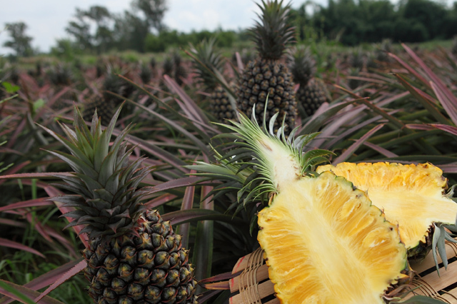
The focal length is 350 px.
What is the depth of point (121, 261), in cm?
34.8
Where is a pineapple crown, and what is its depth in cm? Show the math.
Location: (261, 158)
Edge pixels: (198, 175), (330, 152)
Apparent span = sqrt((330 - 198)^2 + (175 - 152)^2) = 134 px
Physical span: about 16.4 cm
Distance = focal length * physical span / apparent span = 350 * 16.4 / 134 = 42.8 cm
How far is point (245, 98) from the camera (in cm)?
68.2
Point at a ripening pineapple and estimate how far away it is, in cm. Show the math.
Location: (209, 78)
Edge pixels: (201, 42), (226, 118)
Apparent span = sqrt((226 - 201)^2 + (118 - 42)^2) = 80 px
Physical span: about 19.7 cm
Distance = focal length * physical span / apparent span = 350 * 19.7 / 80 = 86.2 cm
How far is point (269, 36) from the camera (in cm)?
66.1
